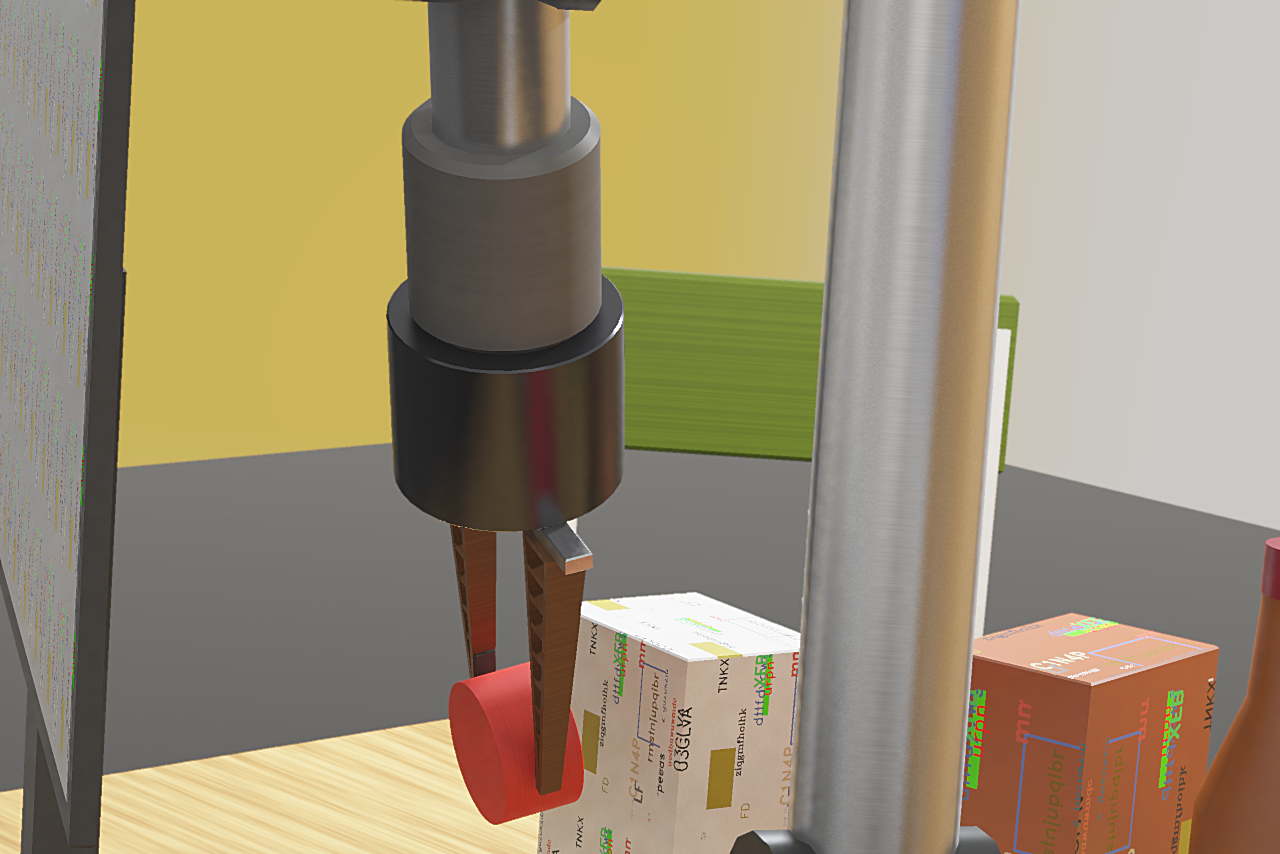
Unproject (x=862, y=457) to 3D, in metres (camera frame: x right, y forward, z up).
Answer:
(0.054, 0.843, -0.007)

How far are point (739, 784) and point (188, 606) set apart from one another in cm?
418.0

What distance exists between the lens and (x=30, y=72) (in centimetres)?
129.6

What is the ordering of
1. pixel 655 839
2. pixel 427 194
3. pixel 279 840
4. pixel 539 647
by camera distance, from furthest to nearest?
1. pixel 279 840
2. pixel 655 839
3. pixel 539 647
4. pixel 427 194

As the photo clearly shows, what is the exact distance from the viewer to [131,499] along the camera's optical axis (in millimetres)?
6155

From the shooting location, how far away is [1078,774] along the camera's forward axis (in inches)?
48.01

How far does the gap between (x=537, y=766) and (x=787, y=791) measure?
0.159 m

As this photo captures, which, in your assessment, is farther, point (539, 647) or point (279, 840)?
point (279, 840)

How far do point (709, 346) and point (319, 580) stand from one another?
2558 mm

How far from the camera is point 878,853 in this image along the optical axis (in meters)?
0.853

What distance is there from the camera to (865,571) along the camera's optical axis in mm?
845

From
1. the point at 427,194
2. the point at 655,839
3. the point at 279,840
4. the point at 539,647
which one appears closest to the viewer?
the point at 427,194

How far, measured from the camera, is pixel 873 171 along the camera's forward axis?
835 millimetres

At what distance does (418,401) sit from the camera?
42.76 inches

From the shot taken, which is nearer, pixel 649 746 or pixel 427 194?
pixel 427 194

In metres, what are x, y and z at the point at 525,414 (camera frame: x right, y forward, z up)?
(-0.035, 1.077, 0.004)

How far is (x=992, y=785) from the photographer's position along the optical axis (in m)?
1.242

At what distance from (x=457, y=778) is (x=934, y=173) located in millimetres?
880

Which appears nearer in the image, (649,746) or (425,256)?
(425,256)

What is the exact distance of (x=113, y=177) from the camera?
3.349 feet

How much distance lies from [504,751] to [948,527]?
35.2 cm

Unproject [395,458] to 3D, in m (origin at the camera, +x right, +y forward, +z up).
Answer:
(-0.078, 1.117, -0.010)

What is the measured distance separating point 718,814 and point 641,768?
0.109 ft
